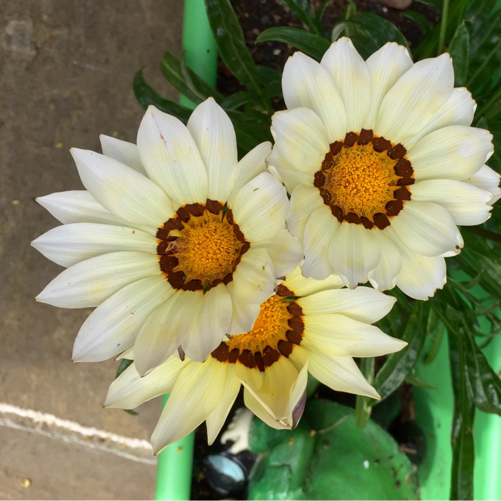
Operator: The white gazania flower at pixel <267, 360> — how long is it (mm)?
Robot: I'd guess 88mm.
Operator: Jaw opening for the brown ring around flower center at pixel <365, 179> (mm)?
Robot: I'd put it at 28mm.
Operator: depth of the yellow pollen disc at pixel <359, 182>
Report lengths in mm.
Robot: Roughly 209mm.
